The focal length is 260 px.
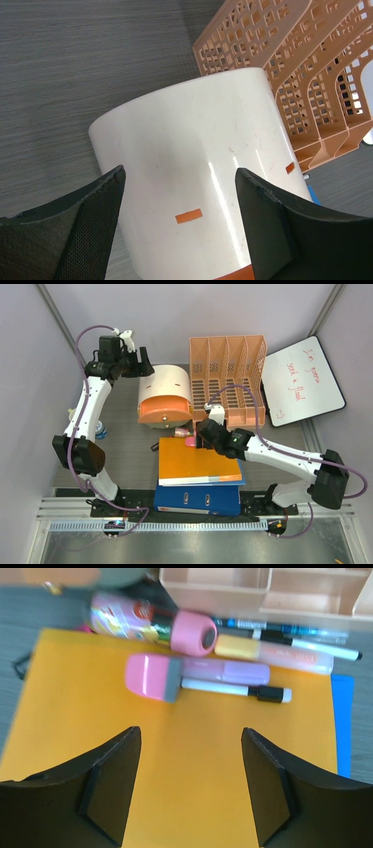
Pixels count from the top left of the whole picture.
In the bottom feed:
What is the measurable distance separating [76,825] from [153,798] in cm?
16.8

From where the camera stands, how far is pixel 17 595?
313 mm

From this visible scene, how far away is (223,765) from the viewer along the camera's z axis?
23.9 centimetres

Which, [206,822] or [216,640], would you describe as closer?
[206,822]

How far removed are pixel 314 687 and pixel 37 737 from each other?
0.917 feet

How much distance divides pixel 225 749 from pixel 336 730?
112mm

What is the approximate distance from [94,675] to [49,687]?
1.89 inches

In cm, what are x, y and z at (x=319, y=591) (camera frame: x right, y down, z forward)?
(12.9, -11.3, 23.9)

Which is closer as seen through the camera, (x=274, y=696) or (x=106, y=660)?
(x=274, y=696)

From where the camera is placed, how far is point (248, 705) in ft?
0.83

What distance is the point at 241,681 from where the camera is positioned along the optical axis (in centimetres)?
24.9

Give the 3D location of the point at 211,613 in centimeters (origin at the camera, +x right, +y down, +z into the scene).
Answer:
(2.5, -9.6, 25.5)

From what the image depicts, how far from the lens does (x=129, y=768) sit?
0.417ft

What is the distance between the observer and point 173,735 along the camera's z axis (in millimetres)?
250

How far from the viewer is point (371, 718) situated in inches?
10.12

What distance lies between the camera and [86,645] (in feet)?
0.92

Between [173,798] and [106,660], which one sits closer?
[173,798]

